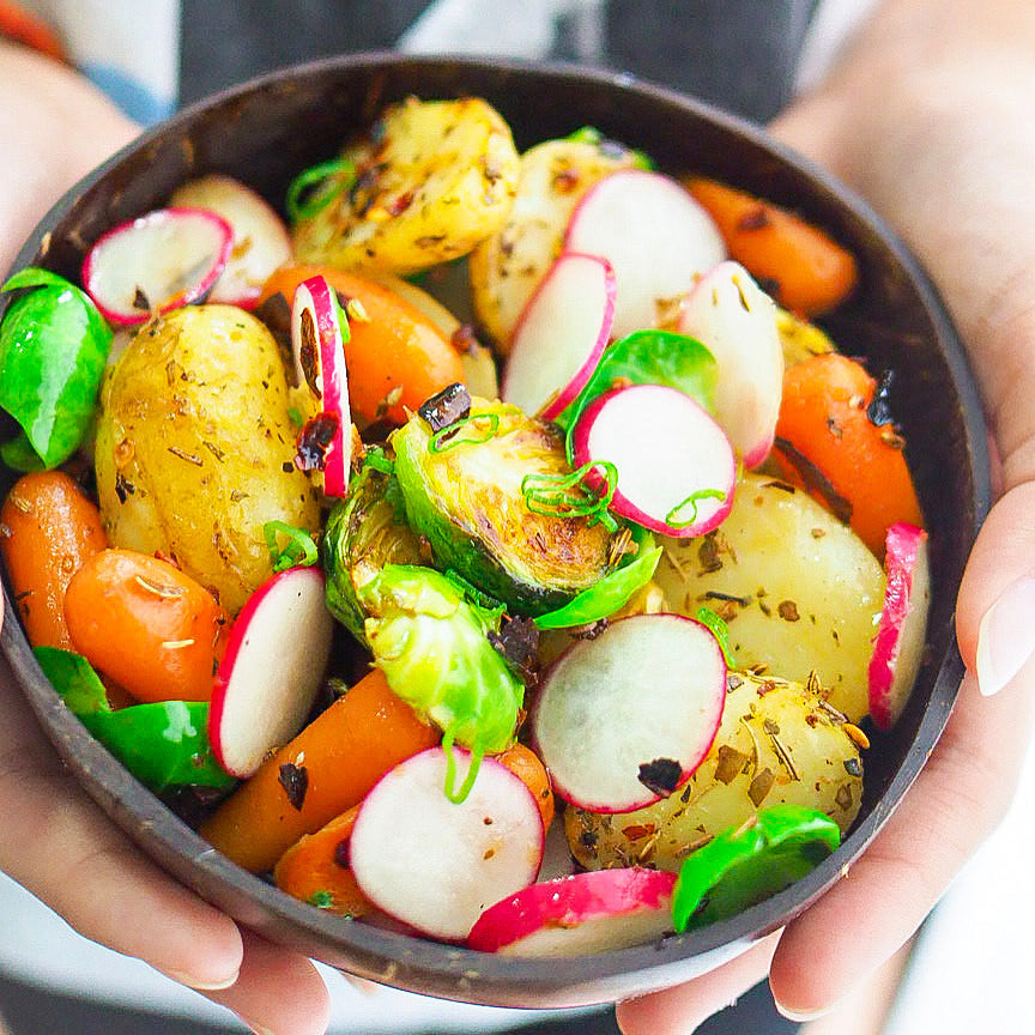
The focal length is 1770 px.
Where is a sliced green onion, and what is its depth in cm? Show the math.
Location: (460, 440)
Opposite edges: (428, 446), (498, 421)
Size in pixels = √((498 - 428)² + (446 - 421)²) = 74 px
Real size ≈ 1.0 cm
Distance from the camera = focal length · real size / size in pixels = 1770 · 1.0 / 74 = 23.9 cm
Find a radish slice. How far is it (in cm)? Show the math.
Location: (322, 379)
Opposite edges: (313, 278), (337, 494)
Size in pixels = √((337 - 313)² + (494 - 278)²) = 217 px
Real size ≈ 2.9 cm
Distance from the camera = focal length · real size / size in pixels = 1770 · 2.9 / 217 = 23.7 cm
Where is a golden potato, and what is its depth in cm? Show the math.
Location: (200, 447)
Opposite edges: (186, 308), (231, 612)
Size in pixels = √((231 - 186)² + (612 - 308)²) = 307 px
Real size ≈ 4.2 cm
Distance from the camera = focal length · real size / size in pixels = 1770 · 4.2 / 307 = 24.2 cm
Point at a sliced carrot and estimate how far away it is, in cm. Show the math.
Location: (319, 774)
Opposite edges: (221, 851), (407, 704)
Size in pixels = √((407 - 221)² + (851 - 704)²) = 237 px
Real size ≈ 3.1 cm
Distance from the camera = focal length · real size / size in pixels = 1770 · 3.1 / 237 = 23.2 cm
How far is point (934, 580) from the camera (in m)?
0.27
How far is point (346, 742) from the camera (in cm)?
23.3
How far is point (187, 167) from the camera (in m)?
0.29
